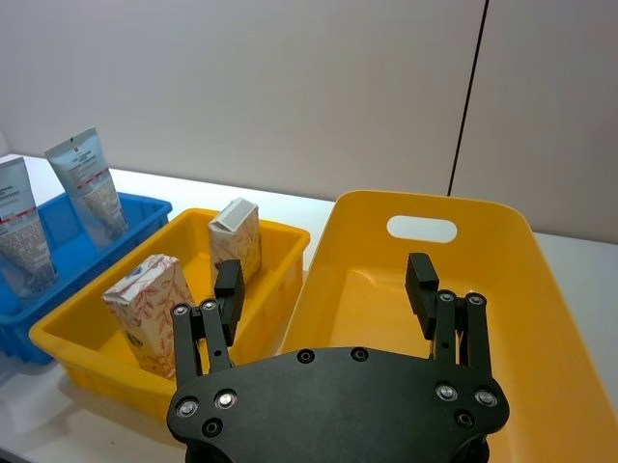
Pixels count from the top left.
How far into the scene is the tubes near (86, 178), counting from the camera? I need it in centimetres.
45 cm.
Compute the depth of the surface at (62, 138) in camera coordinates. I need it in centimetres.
81 cm.
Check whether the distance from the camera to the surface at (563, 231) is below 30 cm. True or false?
False.
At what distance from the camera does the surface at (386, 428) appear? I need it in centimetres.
10 cm.
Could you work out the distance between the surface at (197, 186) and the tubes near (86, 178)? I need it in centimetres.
29 cm.
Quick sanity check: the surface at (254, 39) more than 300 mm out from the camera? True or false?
True.
